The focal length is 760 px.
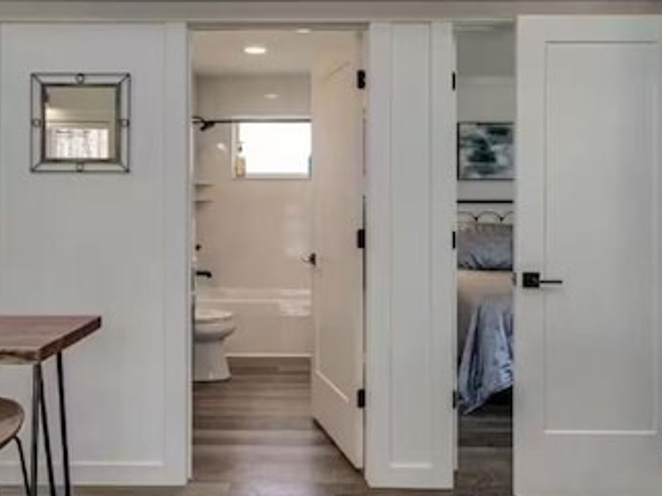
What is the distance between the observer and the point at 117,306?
3.22m

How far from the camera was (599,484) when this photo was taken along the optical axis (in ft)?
10.4

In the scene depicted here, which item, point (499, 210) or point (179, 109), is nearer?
point (179, 109)

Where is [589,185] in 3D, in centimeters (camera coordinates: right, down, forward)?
(104, -25, 312)

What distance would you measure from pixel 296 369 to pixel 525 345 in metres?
2.75

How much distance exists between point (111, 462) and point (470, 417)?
6.97ft

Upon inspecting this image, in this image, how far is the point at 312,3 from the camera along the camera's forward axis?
3.21m

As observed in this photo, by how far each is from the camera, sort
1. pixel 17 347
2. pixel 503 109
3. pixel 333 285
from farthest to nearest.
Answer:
1. pixel 503 109
2. pixel 333 285
3. pixel 17 347

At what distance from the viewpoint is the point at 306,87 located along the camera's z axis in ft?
21.3

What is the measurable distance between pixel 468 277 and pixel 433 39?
2.13 meters

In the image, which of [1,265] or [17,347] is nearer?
[17,347]

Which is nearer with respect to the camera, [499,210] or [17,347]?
[17,347]

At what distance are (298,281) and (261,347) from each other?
691 mm

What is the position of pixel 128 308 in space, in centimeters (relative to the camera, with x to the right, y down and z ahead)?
(-87, 26, 322)

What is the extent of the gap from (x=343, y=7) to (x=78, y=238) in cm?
150

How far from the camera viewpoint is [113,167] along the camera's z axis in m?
3.20

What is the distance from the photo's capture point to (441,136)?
3.24 m

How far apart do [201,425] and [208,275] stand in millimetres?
2390

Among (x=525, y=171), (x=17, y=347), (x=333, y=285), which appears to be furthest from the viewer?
(x=333, y=285)

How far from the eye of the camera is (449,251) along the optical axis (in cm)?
326

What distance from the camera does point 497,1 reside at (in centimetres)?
322

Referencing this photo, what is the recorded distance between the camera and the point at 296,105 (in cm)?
646

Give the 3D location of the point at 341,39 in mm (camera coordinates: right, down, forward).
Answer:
(47, -1014, 3698)
